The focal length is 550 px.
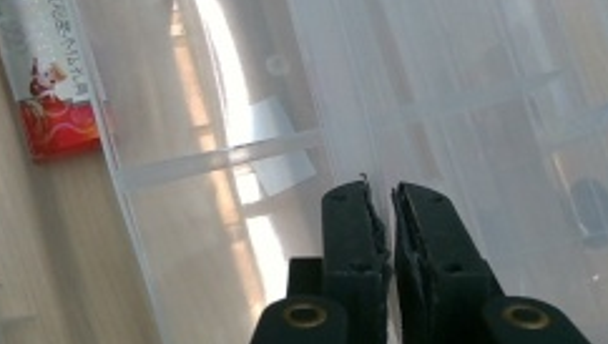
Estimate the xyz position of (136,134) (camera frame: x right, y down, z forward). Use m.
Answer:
(-0.085, -0.019, 0.283)

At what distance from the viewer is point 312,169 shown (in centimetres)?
30.6

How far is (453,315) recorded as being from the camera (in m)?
0.077

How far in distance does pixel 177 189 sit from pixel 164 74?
62 mm

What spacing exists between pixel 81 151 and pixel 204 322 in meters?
0.107

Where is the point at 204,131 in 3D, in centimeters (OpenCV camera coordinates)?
(-5.2, -2.1, 29.4)

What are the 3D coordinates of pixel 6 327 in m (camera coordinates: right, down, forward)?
(-0.140, 0.074, 0.260)

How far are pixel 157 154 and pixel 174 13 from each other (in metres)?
0.079

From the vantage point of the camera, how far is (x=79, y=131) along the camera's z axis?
0.891 feet

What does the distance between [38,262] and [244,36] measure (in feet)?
0.523

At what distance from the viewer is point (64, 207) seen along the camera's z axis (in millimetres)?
277

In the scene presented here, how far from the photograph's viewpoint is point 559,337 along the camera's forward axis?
0.066m

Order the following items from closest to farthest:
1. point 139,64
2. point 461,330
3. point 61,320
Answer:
point 461,330
point 61,320
point 139,64

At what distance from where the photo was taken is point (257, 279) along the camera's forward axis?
0.287 metres

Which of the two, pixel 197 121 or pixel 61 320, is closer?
pixel 61 320

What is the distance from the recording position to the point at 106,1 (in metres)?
0.290

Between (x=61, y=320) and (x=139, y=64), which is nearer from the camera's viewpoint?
(x=61, y=320)

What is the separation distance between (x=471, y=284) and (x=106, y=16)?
0.265 m

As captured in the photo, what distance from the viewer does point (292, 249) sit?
0.962ft

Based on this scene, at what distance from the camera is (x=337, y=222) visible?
98 mm

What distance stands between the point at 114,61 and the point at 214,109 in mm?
55

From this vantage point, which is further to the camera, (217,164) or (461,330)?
(217,164)

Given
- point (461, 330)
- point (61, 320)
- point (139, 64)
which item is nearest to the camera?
point (461, 330)
